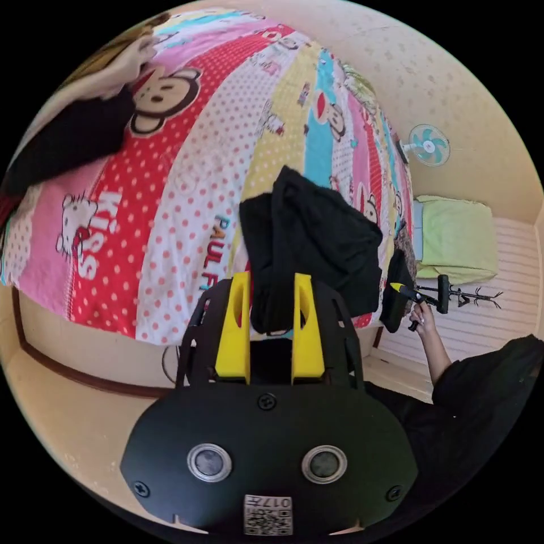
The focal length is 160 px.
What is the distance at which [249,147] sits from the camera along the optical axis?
211 mm

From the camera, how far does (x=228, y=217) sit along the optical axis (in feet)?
0.691

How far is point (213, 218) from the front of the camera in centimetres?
19.9

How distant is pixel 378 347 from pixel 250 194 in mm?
2738

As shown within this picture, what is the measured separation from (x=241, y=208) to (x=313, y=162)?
0.706ft

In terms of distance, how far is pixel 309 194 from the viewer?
27.6 cm

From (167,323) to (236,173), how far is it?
0.238 m

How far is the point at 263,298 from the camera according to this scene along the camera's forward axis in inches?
9.64

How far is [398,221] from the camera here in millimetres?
663

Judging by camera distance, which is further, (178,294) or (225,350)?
(178,294)

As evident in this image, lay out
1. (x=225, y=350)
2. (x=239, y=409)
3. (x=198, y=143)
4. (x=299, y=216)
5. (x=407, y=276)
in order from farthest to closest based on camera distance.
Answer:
(x=407, y=276) > (x=299, y=216) > (x=198, y=143) > (x=225, y=350) > (x=239, y=409)

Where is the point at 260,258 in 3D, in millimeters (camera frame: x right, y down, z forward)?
(-21, -28, 237)

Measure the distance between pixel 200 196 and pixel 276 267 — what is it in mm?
150

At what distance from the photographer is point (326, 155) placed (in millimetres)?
319

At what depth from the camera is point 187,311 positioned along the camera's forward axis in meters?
0.193

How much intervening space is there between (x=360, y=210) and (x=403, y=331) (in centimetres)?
234.7

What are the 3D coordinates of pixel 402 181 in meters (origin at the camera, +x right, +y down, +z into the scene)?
(0.832, -0.629, 0.728)

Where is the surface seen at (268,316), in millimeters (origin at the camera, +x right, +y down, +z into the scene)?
(-11, 62, 247)

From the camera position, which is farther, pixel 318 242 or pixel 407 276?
pixel 407 276

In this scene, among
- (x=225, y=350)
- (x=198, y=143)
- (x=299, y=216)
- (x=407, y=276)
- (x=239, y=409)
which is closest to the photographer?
(x=239, y=409)

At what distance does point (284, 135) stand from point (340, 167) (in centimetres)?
19.8

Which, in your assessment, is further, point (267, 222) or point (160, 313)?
point (267, 222)

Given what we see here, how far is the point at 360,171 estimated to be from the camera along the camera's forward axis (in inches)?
16.38
